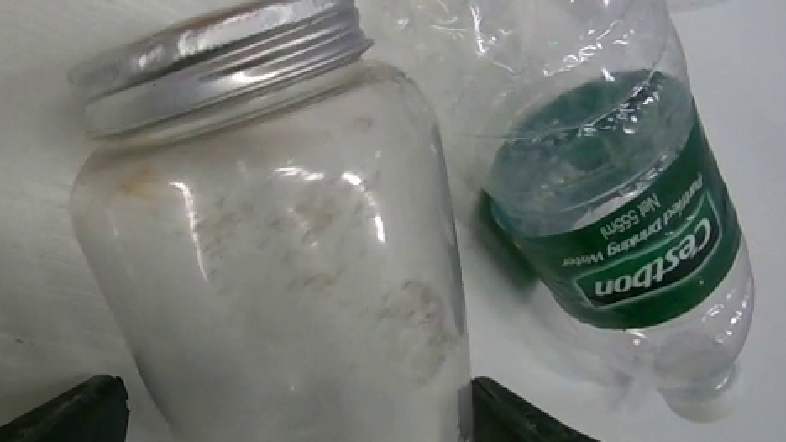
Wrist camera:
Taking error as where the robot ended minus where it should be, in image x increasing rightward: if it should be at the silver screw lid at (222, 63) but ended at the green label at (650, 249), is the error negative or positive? Positive.
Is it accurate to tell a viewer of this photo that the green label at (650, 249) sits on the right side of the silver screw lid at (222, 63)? Yes.
